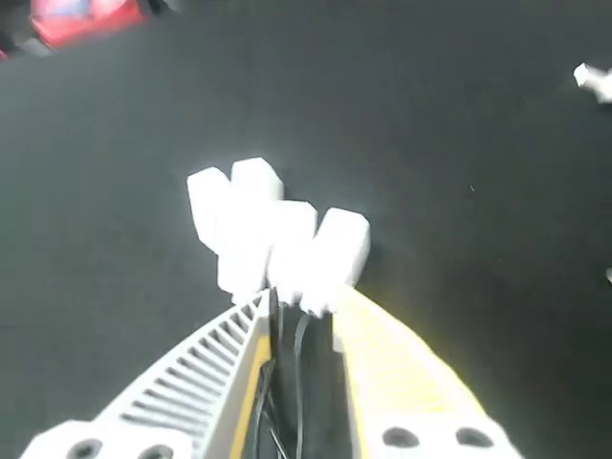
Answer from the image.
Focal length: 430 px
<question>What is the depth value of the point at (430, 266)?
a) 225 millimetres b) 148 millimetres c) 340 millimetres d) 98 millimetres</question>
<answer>a)</answer>
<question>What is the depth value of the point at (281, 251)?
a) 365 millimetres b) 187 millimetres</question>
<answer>b)</answer>
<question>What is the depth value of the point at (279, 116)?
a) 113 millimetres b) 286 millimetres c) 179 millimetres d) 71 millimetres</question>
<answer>b)</answer>
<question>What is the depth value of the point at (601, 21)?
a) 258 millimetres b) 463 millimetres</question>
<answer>a)</answer>
